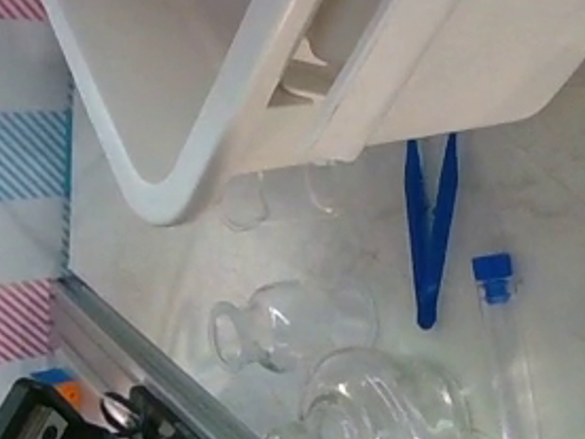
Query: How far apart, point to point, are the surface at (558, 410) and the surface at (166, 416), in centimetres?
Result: 34.9 centimetres.
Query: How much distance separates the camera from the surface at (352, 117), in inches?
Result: 7.6 inches.
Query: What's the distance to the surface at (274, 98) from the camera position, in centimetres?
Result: 21.4 centimetres.
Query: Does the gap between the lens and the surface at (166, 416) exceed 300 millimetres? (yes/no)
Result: Yes.
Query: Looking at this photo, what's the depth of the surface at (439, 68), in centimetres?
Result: 26.3 centimetres.
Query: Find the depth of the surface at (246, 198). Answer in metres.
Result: 0.526 metres.
